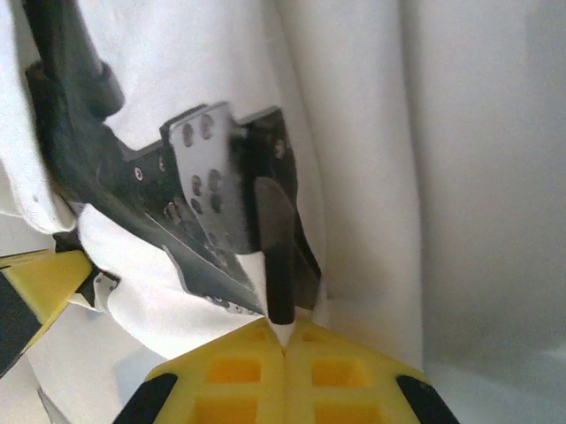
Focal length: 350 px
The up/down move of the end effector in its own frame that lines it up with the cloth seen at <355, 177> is 4.3 cm up.
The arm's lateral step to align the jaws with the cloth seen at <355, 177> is 1.6 cm right.
